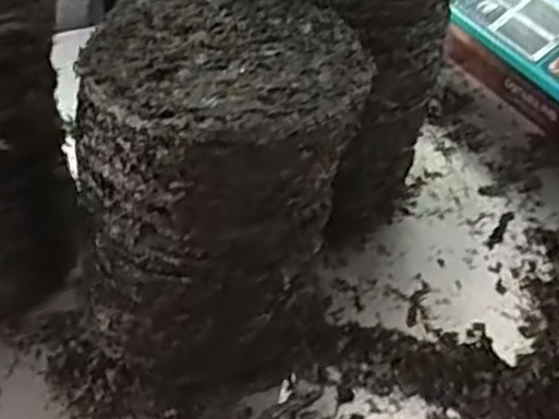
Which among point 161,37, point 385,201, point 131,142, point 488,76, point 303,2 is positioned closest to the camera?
point 131,142

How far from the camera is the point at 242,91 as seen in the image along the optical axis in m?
0.459

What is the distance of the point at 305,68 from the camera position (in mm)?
484

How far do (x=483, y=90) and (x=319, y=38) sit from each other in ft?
1.490

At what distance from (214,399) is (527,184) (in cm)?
41.2

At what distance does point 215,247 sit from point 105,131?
11.3 cm

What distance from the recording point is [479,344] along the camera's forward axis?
2.009 feet

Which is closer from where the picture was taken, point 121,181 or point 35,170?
point 121,181

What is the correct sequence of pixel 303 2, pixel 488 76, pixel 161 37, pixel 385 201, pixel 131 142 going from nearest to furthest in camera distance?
pixel 131 142 → pixel 161 37 → pixel 303 2 → pixel 385 201 → pixel 488 76

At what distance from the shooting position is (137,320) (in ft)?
1.796

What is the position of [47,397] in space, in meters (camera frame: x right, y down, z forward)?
(-0.187, 0.151, 0.577)

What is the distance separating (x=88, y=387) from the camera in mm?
581

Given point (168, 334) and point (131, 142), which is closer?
point (131, 142)

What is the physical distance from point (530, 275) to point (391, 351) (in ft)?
0.543

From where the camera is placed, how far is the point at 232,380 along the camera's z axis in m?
0.588

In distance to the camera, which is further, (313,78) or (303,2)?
(303,2)

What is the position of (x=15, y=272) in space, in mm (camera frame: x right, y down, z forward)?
(-231, 55, 623)

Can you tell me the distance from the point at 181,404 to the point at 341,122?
0.266 m

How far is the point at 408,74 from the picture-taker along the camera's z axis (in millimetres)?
620

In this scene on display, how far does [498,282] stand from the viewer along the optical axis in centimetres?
66.8

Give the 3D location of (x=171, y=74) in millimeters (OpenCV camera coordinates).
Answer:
(-72, -90, 471)

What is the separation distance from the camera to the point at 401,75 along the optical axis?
2.023 ft

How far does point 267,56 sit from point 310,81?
0.143 feet
